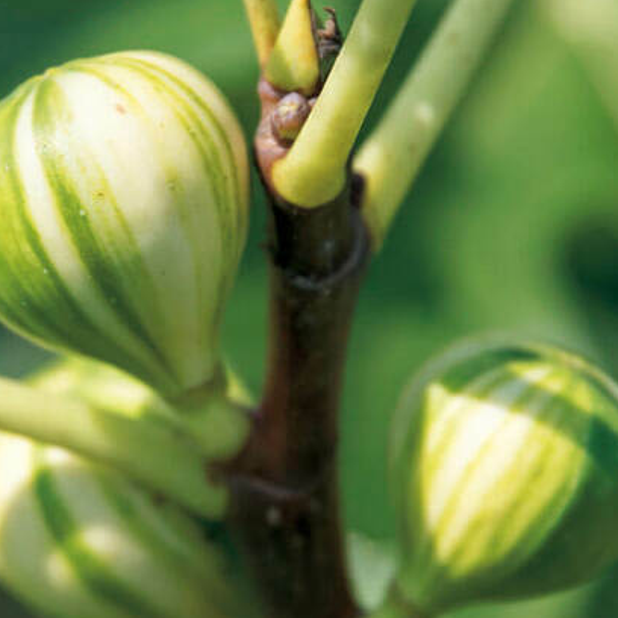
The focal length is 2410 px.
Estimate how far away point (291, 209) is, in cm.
24.7
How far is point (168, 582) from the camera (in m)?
0.291
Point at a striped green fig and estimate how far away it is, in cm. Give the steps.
Pixel: (105, 214)
Opposite edges: (47, 71), (181, 393)
Apparent span = sqrt((181 - 47)**2 + (393 - 71)**2) = 349 px
True span ~ 3.6 cm
Distance from the camera = focal length * true span / apparent span = 2410 * 3.6 / 349 = 24.9 cm
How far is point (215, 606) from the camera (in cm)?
29.6
